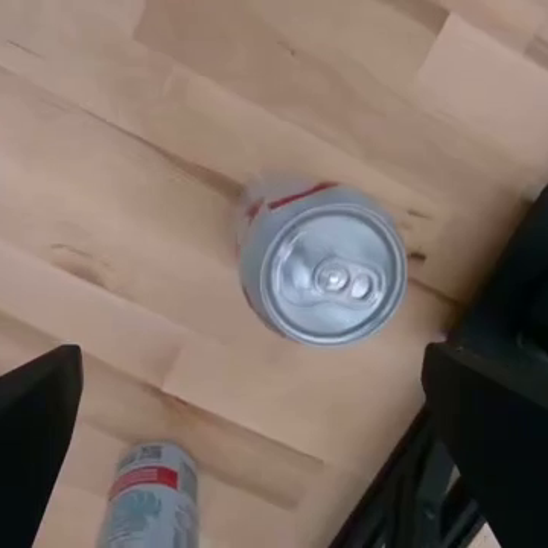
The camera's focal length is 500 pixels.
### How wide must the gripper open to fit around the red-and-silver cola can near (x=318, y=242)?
61 mm

